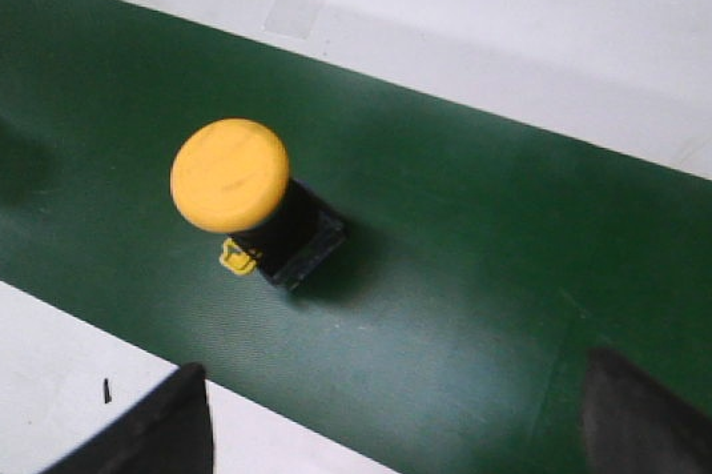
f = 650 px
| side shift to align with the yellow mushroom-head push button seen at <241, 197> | 4.7 centimeters to the left |
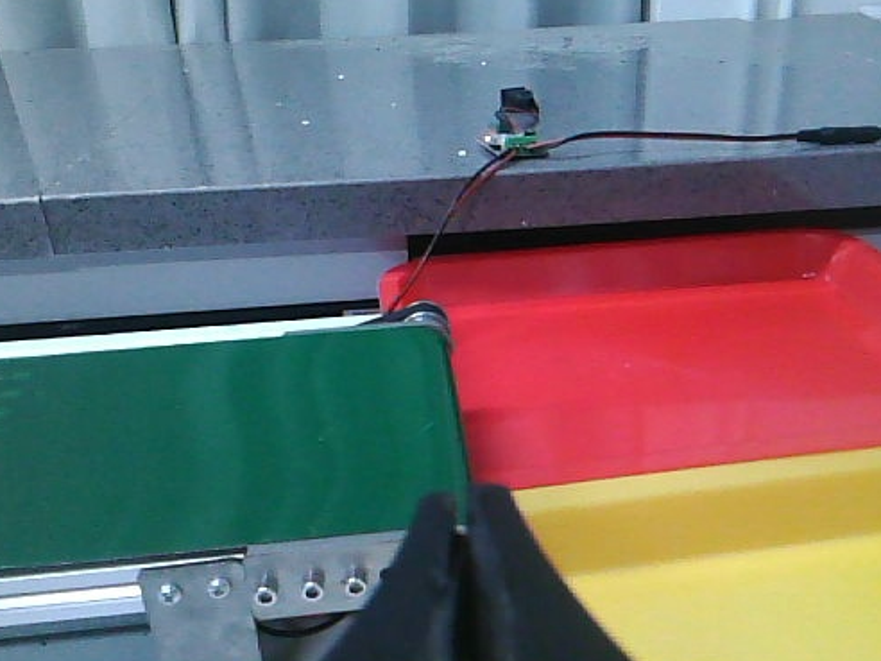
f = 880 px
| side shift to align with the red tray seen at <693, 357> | 13.5 centimeters to the right |
